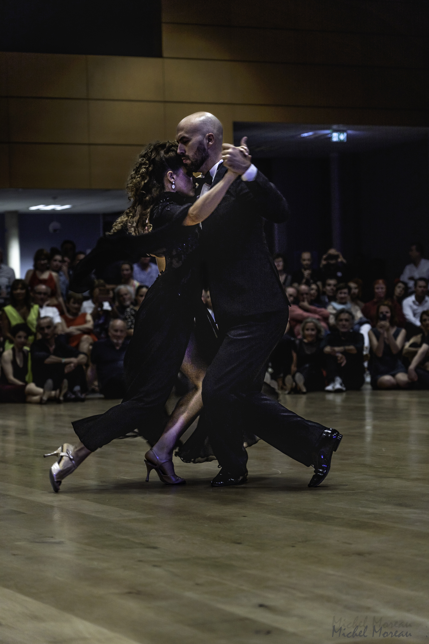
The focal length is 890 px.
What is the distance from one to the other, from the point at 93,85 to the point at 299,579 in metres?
11.6

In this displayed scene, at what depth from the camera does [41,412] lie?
833cm

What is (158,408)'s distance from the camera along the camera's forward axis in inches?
155

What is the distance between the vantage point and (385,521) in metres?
3.10

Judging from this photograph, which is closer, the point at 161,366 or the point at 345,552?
the point at 345,552

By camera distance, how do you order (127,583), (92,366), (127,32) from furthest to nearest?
(127,32) → (92,366) → (127,583)

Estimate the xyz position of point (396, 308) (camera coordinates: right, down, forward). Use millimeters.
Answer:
(2351, -175, 11422)

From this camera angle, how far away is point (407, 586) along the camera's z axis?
7.42 ft

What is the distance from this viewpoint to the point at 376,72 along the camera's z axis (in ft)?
46.4

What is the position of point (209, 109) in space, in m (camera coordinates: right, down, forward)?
(-0.08, -3.20, 13.36)

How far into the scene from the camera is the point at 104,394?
969cm

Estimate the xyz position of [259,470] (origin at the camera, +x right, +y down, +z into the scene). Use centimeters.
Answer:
(23, 75, 449)

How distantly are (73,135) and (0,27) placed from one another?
5.83 ft

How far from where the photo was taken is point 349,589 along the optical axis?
88.5 inches

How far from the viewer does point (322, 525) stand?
304 centimetres

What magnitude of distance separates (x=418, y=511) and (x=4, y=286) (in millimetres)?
8775

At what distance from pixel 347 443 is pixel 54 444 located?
188 cm

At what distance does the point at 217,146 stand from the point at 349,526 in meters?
1.77

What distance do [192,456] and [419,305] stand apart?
7926mm

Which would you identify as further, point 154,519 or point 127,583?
point 154,519

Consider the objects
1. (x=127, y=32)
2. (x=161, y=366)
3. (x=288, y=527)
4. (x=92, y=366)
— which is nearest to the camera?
(x=288, y=527)

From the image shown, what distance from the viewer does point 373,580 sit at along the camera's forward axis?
2.33 m

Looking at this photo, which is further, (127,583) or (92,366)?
(92,366)
